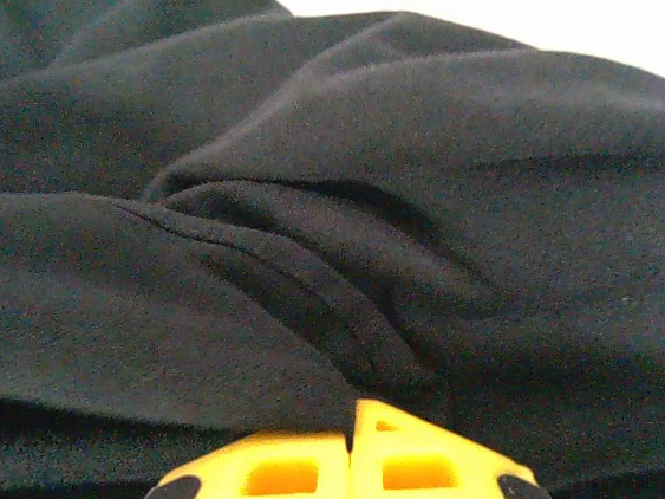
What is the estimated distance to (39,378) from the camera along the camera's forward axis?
0.226 ft

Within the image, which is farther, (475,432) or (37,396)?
(475,432)

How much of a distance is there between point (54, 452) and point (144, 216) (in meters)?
0.046

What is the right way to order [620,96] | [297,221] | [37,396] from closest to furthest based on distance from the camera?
[37,396]
[620,96]
[297,221]

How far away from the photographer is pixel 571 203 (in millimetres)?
88

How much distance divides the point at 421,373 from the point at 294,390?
0.037m

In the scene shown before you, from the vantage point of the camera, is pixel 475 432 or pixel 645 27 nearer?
pixel 475 432

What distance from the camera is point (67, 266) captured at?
0.277 ft

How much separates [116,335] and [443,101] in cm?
7.8

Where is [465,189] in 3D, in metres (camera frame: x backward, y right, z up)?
(-0.098, 0.028, 0.013)

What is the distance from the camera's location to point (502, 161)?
9.4cm

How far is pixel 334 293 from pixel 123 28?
155mm

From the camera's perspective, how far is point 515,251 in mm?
93

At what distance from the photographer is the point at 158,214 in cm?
10.1

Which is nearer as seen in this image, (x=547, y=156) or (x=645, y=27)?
(x=547, y=156)

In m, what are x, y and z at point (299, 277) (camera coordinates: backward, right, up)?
(-0.105, -0.007, -0.006)

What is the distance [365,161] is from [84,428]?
0.244ft

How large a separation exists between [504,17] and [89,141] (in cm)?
16.4

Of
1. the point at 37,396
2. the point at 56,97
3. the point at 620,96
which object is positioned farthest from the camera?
the point at 56,97

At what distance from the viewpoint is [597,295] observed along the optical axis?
8.4 centimetres

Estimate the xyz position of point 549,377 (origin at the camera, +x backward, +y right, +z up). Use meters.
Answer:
(-0.090, 0.043, -0.025)

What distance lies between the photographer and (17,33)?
203mm

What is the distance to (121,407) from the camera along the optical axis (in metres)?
0.070
